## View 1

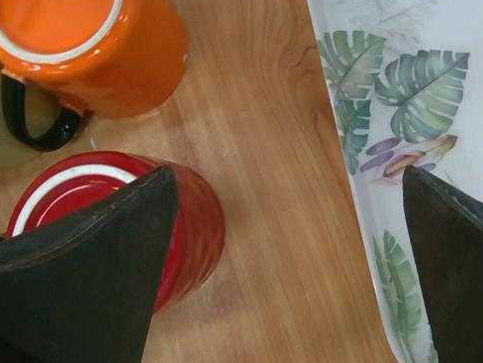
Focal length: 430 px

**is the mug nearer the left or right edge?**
left

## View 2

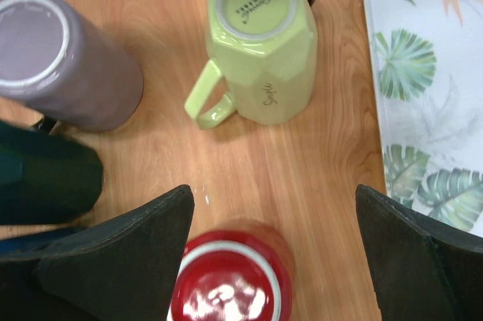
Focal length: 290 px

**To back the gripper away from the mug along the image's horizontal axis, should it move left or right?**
right

